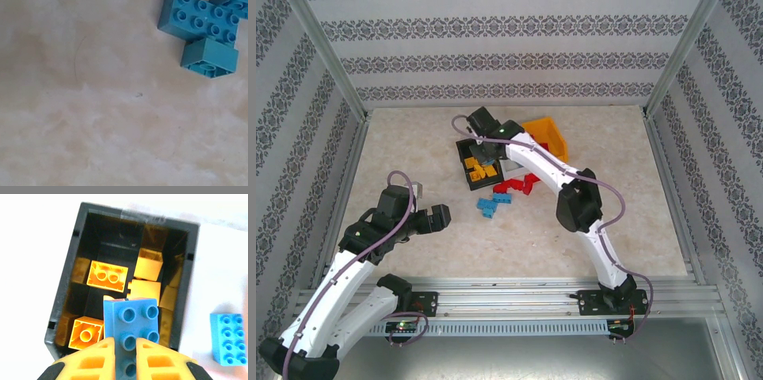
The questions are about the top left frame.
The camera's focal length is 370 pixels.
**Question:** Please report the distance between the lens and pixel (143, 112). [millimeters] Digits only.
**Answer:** 290

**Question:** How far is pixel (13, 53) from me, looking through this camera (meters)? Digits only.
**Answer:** 0.255

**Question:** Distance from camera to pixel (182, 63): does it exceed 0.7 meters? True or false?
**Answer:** false

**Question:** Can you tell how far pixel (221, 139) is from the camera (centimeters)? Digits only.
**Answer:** 31.5

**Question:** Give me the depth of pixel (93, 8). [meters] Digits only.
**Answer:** 0.282

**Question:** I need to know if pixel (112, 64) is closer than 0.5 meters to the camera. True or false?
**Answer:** true

